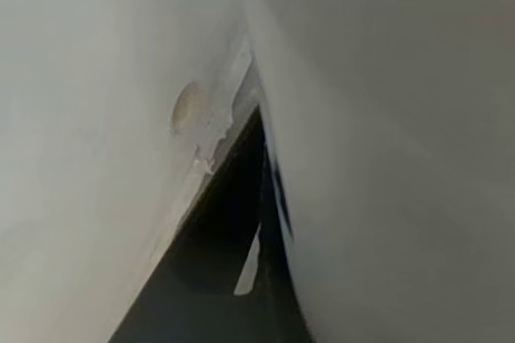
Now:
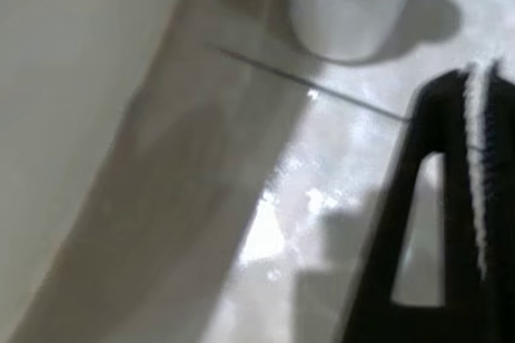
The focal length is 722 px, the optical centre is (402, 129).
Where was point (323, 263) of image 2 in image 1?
out of view
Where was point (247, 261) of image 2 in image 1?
out of view
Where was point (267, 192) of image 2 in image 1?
out of view
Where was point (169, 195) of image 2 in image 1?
out of view
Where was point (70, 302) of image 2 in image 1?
out of view
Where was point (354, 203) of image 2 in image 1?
out of view
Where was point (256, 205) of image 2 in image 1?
out of view
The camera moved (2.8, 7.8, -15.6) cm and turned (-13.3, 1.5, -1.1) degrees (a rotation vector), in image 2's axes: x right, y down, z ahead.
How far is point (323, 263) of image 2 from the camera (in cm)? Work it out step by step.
In image 1: out of view, so can't triangulate
Depth ≈ 40.6 cm
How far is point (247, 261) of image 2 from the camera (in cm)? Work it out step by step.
In image 1: out of view, so can't triangulate
Depth ≈ 39.9 cm
